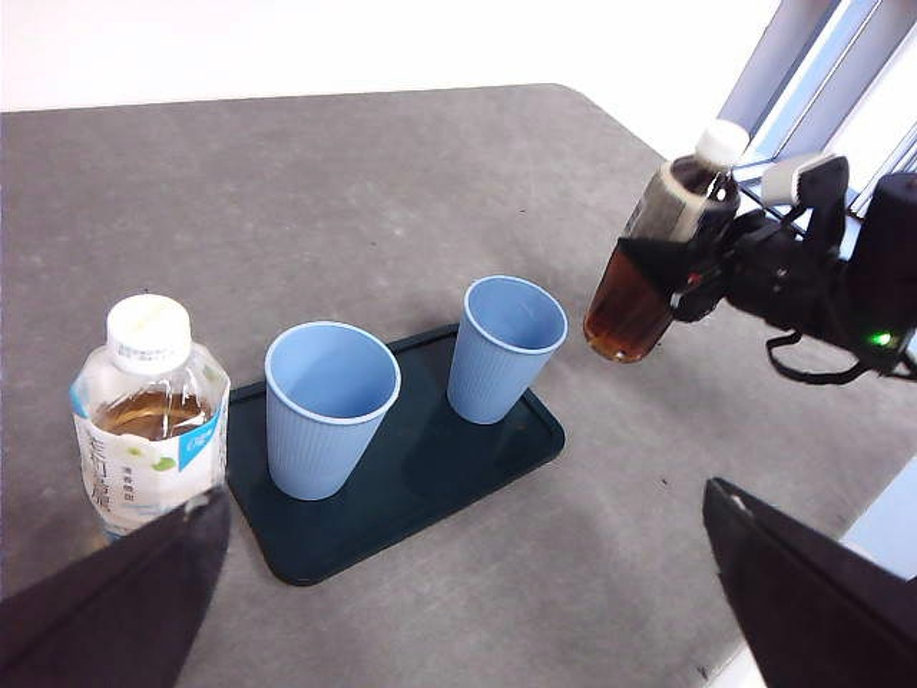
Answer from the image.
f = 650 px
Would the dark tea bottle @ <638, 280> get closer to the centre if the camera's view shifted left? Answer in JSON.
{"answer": "no"}
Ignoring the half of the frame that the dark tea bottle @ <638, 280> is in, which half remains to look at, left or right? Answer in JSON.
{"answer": "left"}
